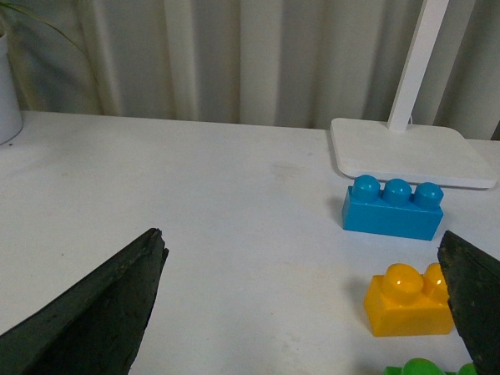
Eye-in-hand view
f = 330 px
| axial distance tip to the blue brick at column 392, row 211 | 200 millimeters |
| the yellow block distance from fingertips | 182 millimeters |
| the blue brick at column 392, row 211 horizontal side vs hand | Right |
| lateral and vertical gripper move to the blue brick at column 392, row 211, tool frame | Right: 120 millimeters, then down: 133 millimeters |
